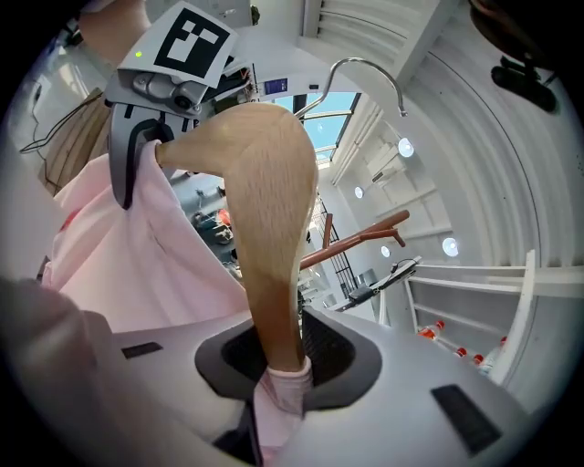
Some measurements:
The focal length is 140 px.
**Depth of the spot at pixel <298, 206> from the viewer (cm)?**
7 cm

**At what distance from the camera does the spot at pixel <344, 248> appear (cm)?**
35 cm

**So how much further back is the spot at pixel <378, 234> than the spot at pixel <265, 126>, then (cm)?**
25 cm

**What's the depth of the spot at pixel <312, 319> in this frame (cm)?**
8 cm

